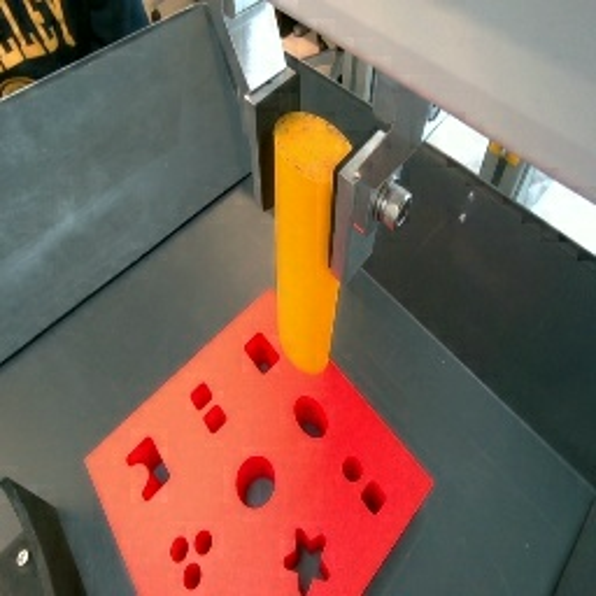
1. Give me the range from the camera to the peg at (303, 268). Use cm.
15.2 centimetres
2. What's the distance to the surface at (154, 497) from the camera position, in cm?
32.0 centimetres
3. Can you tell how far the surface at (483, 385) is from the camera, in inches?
16.2 inches
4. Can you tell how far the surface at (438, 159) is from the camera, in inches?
14.6 inches
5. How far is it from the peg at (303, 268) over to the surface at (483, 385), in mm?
347 millimetres
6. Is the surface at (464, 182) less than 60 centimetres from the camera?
yes
